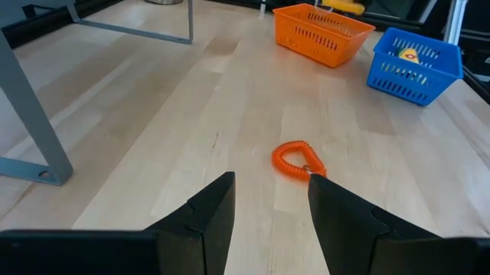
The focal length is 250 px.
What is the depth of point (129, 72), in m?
0.34
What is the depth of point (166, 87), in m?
0.32
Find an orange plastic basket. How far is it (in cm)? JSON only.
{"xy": [320, 33], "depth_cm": 40.3}
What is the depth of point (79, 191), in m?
0.20
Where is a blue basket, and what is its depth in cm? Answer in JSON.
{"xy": [410, 80], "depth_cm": 34.1}
